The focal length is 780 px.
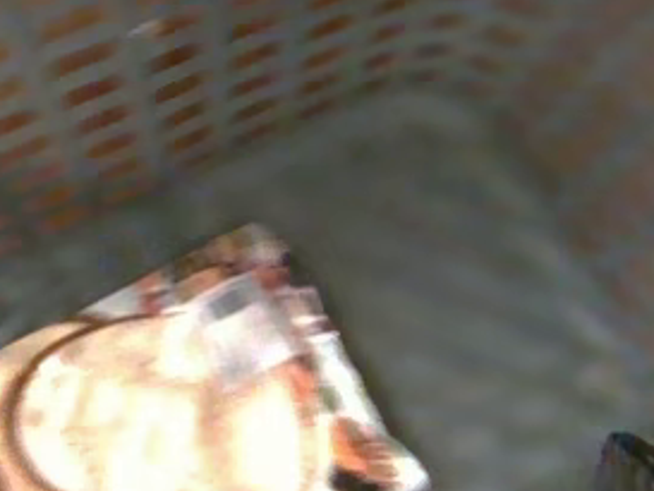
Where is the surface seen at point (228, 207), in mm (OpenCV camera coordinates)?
(-53, -20, 410)

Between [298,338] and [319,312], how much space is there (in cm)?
1.8

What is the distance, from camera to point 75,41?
0.27 m

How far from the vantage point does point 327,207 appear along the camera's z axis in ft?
1.37

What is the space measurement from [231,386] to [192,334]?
3.2 cm

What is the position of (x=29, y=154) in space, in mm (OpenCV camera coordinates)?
(-124, -38, 312)

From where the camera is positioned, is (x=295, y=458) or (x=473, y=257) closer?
(x=295, y=458)

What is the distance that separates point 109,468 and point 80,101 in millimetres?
171

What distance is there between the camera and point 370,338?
0.40m

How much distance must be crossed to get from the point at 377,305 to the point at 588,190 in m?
0.12

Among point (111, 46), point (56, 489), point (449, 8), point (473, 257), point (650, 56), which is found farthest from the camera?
point (473, 257)

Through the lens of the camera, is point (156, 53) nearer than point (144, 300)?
Yes

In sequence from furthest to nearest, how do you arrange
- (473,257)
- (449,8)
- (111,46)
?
(473,257) → (449,8) → (111,46)

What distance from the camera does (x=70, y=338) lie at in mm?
378

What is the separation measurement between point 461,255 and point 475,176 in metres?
0.05

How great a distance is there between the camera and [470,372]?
403 millimetres

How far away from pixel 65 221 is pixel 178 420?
112mm

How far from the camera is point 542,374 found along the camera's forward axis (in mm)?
407

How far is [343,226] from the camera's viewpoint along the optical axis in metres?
0.42

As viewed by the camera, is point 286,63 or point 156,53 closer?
point 156,53

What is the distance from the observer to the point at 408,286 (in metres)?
0.41

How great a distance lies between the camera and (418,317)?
408mm

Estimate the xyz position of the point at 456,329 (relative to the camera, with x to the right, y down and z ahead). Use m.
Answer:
(0.065, 0.043, 0.409)
